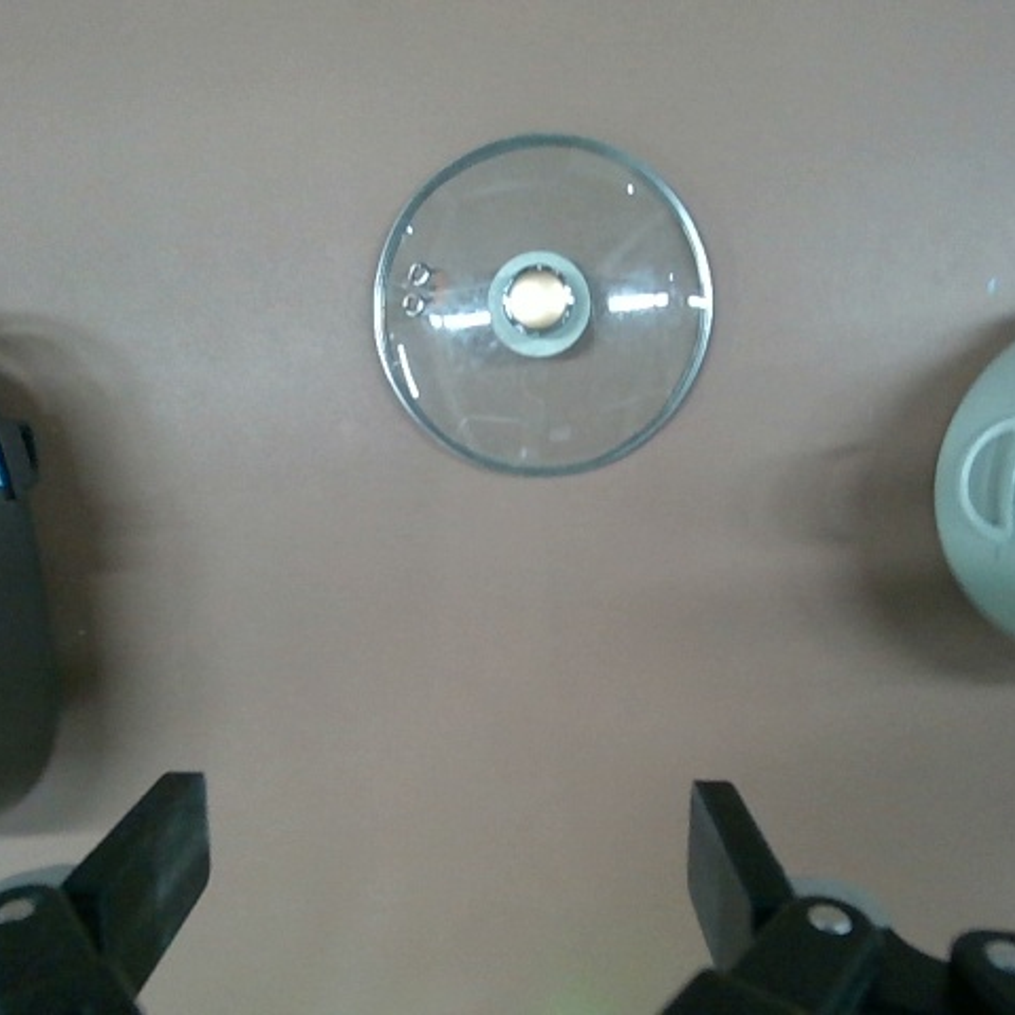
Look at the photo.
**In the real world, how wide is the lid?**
About 0.245m.

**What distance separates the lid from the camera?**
About 0.596m.

